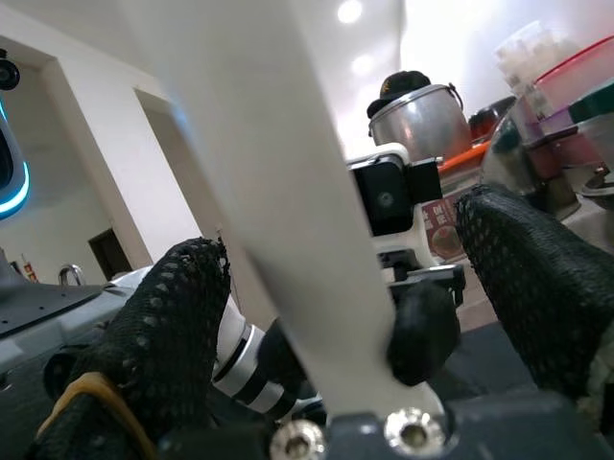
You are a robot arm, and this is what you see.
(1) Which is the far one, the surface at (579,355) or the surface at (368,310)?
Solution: surface at (368,310)
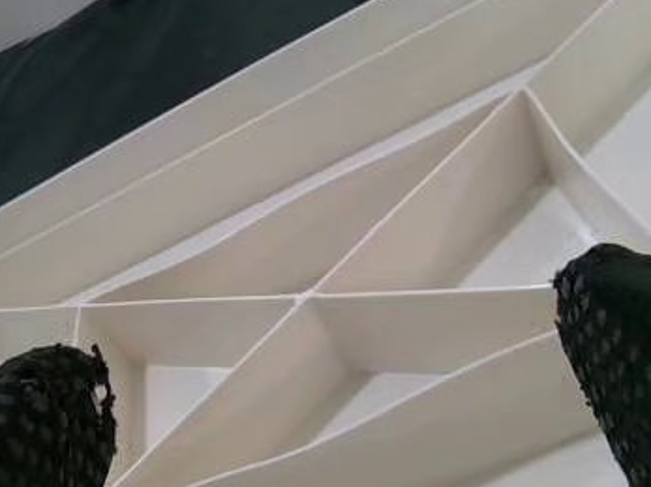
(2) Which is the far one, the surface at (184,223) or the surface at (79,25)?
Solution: surface at (79,25)
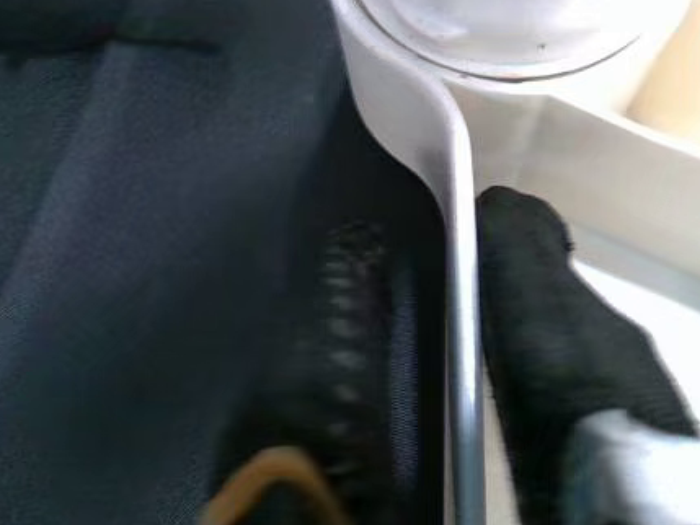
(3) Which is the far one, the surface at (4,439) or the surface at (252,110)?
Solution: surface at (252,110)
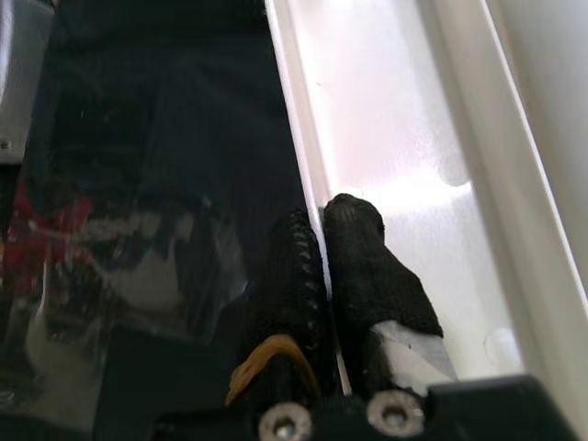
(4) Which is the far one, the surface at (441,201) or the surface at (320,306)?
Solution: surface at (441,201)
